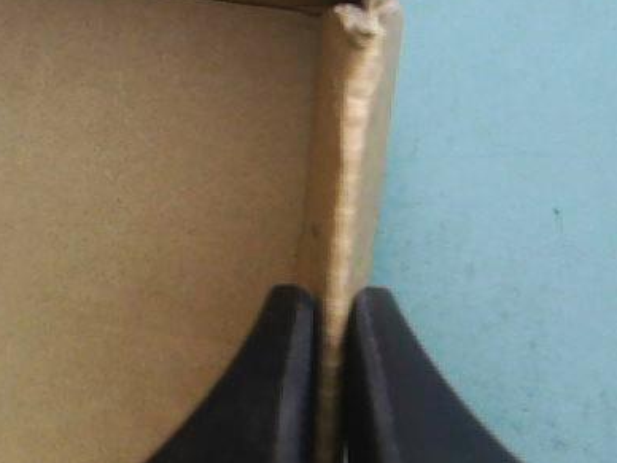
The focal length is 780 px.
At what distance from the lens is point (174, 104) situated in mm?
175

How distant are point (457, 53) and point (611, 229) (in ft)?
0.22

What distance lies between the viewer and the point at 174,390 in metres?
0.18

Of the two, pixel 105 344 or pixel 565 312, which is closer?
pixel 105 344

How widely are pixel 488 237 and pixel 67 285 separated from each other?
114 mm

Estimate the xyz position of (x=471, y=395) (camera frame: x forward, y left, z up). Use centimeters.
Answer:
(22.1, -4.5, -4.4)

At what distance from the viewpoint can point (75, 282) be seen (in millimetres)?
176

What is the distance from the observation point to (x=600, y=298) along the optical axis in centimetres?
22.1

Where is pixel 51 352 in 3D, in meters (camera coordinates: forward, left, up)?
(0.177, 0.056, -0.026)

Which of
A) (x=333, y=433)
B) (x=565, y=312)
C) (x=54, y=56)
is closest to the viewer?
(x=333, y=433)

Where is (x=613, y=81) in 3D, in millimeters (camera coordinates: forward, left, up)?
(226, -89, 44)

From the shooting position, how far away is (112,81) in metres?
0.17

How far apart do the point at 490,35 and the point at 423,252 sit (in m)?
0.07

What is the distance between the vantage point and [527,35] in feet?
0.75

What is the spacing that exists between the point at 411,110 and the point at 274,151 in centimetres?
6.6

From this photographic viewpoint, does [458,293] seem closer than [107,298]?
No

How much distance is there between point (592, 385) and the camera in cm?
21.9

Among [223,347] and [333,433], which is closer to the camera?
[333,433]

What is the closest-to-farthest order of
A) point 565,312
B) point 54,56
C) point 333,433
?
point 333,433 < point 54,56 < point 565,312

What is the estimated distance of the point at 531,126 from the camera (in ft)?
0.74

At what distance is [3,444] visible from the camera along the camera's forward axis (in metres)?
0.18
